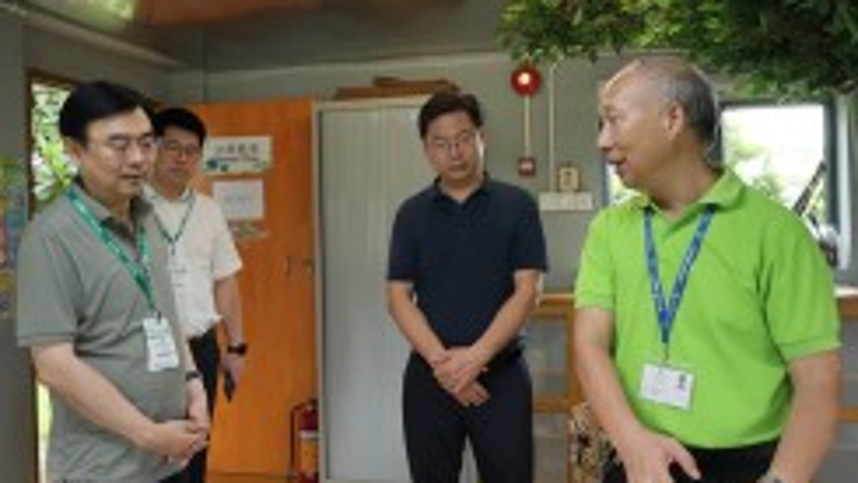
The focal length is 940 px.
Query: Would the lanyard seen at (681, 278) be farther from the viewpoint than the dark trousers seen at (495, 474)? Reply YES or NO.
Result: NO
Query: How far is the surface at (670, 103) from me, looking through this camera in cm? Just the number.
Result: 148
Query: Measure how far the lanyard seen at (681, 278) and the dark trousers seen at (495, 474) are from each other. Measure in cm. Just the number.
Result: 108
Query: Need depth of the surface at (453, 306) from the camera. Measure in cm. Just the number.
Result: 247
